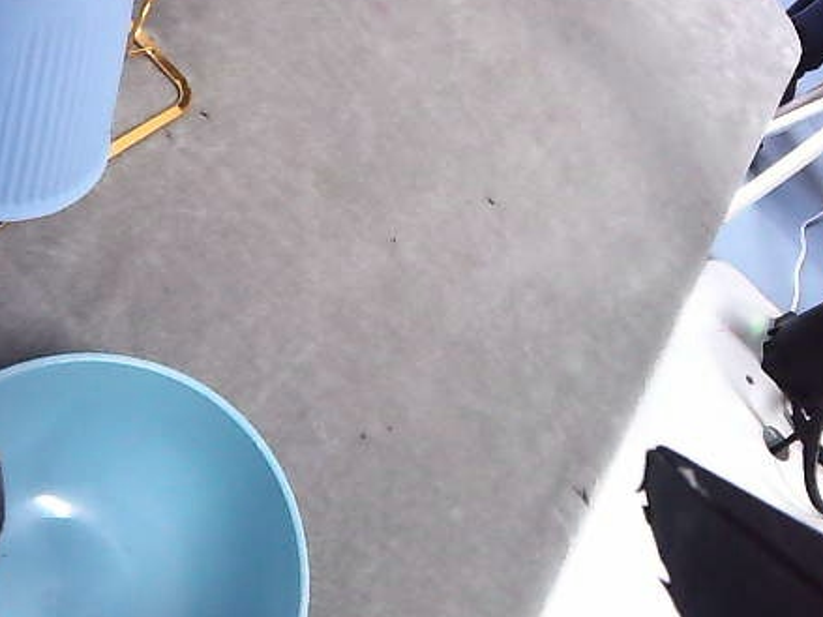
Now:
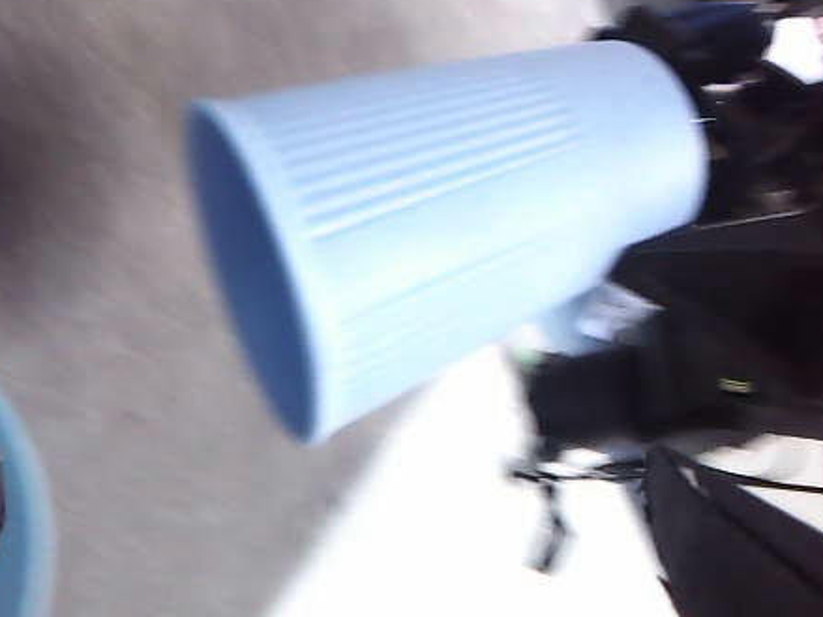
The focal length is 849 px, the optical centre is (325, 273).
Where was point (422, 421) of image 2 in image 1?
[655, 402]
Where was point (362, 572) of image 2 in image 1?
[629, 555]
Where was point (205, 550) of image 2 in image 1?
[461, 546]
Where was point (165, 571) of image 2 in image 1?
[429, 566]
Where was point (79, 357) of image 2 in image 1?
[307, 393]
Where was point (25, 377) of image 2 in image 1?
[267, 416]
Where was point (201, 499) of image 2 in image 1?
[446, 501]
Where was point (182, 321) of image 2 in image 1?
[389, 349]
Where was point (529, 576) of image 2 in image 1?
hidden
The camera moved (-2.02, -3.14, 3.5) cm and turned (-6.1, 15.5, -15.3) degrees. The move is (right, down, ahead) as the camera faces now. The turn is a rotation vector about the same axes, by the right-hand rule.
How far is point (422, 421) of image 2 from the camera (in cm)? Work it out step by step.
Match in image 1: (655, 402)
Lens distortion: small
With the camera's turn undone = (655, 402) rotated by (6.1, -15.5, 15.3) degrees = (380, 353)
Disparity in y = 353 - 421 = -68 px
Pixels from centre = 353 - 273 = 80 px
Depth = (focal length * move down - pixels from centre * move ahead) / disparity = (849 * (-3.14) - 80 * 3.5) / (-68) = (-2665.86 - 280) / (-68) = -2945.86 / (-68) = 43.3 cm
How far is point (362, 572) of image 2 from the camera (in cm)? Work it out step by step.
Match in image 1: (629, 555)
Lens distortion: small
With the camera's turn undone = (629, 555) rotated by (6.1, -15.5, 15.3) degrees = (319, 483)
Disparity in y = 483 - 572 = -89 px
Pixels from centre = 483 - 273 = 210 px
Depth = (focal length * move down - pixels from centre * move ahead) / disparity = (849 * (-3.14) - 210 * 3.5) / (-89) = (-2665.86 - 735) / (-89) = -3400.86 / (-89) = 38.2 cm
